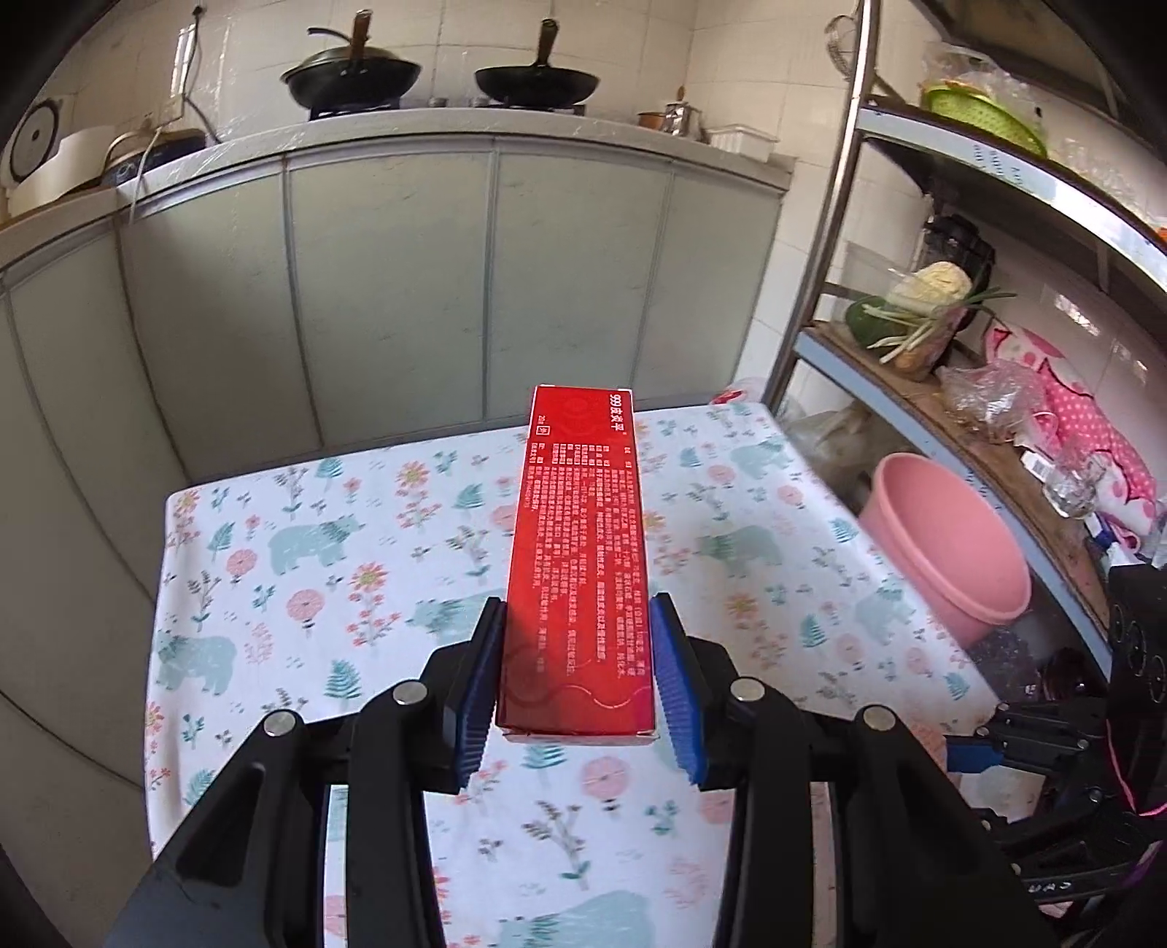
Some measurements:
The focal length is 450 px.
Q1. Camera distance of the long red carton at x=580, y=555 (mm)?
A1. It's roughly 132 millimetres from the lens.

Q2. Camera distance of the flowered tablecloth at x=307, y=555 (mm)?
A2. It's roughly 238 millimetres from the lens.

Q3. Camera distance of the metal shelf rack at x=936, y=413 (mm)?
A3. It's roughly 453 millimetres from the lens.

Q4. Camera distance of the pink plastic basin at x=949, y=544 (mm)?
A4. It's roughly 413 millimetres from the lens.

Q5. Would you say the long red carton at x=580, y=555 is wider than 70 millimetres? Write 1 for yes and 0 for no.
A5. 0

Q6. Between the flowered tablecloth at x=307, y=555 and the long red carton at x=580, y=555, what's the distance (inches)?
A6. My estimate is 7.8 inches.

